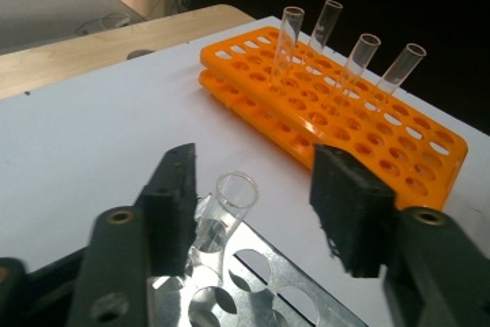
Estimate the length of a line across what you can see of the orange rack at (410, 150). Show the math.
True size ≈ 24.2 cm
Opposite edges: (207, 47), (450, 190)
Size in pixels = sqrt((450 - 207)^2 + (190 - 47)^2) = 282 px
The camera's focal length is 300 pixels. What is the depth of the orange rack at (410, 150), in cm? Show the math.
Distance = focal length * true size / size in pixels = 300 * 24.2 / 282 = 25.7 cm
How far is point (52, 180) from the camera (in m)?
0.216
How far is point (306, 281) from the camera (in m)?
0.126
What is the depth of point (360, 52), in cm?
21.4
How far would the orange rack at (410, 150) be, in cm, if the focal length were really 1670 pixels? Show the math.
Distance = focal length * true size / size in pixels = 1670 * 24.2 / 282 = 143.3 cm
